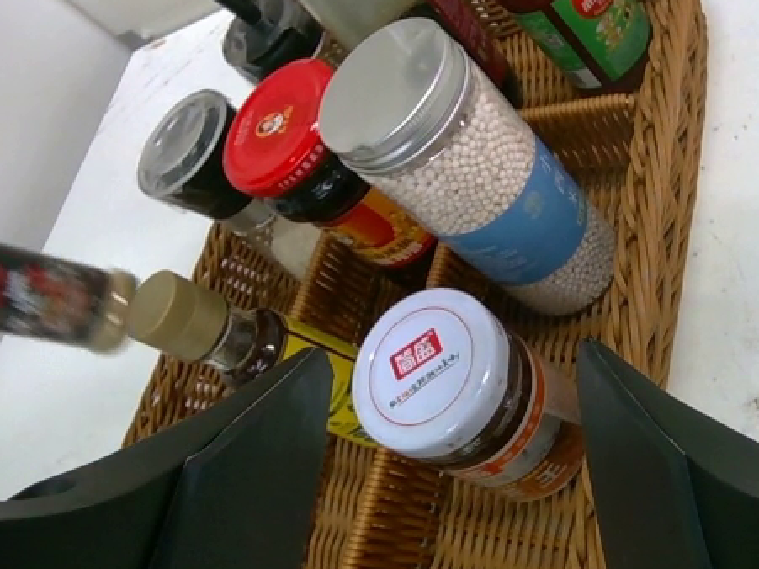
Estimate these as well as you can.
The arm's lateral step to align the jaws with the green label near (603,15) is three inches to the right.
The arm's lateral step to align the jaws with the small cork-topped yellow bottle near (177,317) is four inches to the left.
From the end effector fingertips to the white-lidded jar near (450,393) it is three inches.
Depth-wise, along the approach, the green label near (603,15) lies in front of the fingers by eight inches.
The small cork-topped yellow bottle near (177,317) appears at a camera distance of nine inches.
